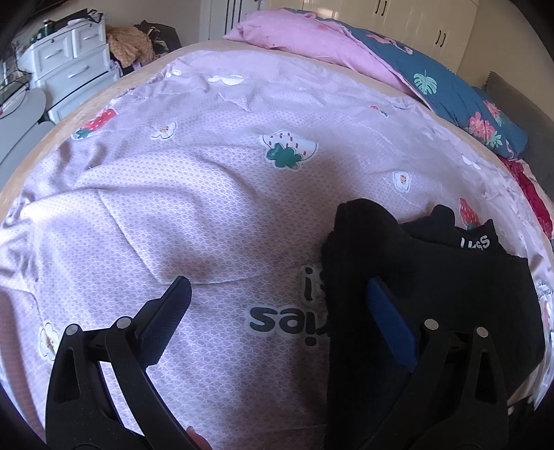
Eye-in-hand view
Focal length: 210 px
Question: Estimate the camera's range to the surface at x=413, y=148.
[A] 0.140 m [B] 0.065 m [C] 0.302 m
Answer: [C]

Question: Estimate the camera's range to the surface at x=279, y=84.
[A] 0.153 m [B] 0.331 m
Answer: [B]

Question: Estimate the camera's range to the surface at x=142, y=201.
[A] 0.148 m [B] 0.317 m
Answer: [A]

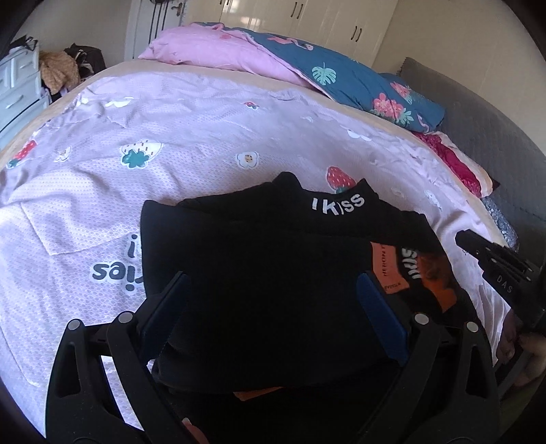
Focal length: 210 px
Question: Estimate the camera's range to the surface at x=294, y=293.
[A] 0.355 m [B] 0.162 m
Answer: [B]

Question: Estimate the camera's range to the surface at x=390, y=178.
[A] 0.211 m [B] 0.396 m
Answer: [B]

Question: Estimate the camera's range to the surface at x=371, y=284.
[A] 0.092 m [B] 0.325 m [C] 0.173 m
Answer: [A]

